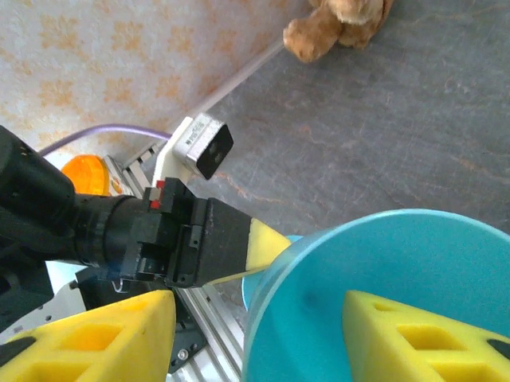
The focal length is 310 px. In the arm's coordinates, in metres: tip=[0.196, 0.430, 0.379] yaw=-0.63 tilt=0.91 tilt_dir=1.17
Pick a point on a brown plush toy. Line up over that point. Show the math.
Brown plush toy: pixel (339, 15)
Where the gripper would land: (338, 322)
Error right in the picture ≈ 0.052 m
Error up in the picture ≈ 0.387 m
Picture right, in the arm's axes = (cos(yaw), sin(yaw)) = (cos(-0.63), sin(-0.63)) = (0.808, -0.589)
Picture up, in the arm's axes = (-sin(yaw), cos(yaw)) = (0.589, 0.808)
Move = error right · picture right + error up · picture up = 0.052 · (0.808, -0.589) + 0.387 · (0.589, 0.808) = (0.270, 0.282) m
Target = tip + move = (0.196, 0.430) + (0.270, 0.282) = (0.466, 0.712) m
Length of the move = √(0.270² + 0.282²) = 0.390 m
Lined up to begin with (within 0.02 m)? 0.390 ≥ 0.02, so no
